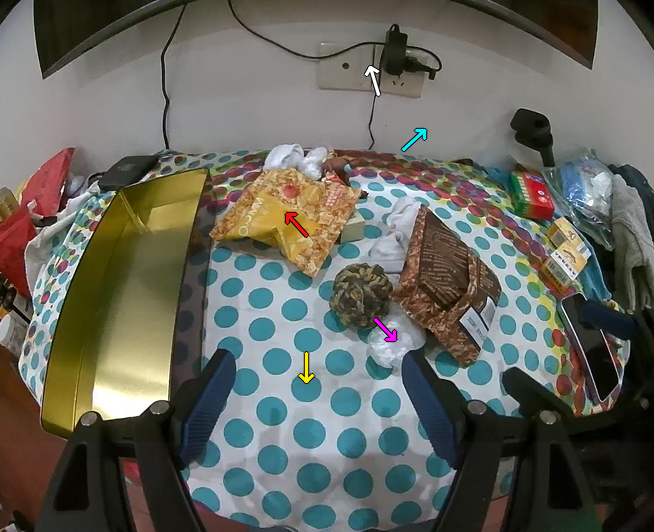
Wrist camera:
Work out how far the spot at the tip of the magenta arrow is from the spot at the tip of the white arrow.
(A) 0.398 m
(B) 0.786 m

A

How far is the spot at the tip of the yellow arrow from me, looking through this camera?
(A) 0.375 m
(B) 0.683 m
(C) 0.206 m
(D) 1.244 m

C

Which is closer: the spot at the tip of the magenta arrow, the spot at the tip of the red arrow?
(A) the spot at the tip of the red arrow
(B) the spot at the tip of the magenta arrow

B

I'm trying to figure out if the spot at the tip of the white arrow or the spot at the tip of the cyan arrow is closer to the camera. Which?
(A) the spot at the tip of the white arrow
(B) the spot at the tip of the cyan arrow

A

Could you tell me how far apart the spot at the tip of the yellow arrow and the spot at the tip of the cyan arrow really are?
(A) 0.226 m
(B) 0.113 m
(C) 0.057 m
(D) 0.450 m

D

